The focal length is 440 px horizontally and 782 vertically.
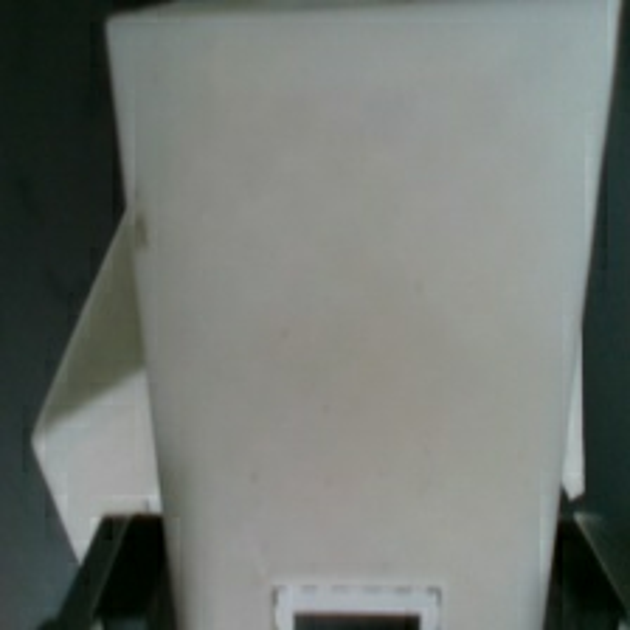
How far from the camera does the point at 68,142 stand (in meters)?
0.199

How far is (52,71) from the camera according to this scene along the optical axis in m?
0.192

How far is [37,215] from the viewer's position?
20.4 centimetres

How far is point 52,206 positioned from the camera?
0.204m

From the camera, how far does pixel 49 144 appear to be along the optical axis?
19.8 centimetres

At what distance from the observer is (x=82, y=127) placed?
0.651 ft
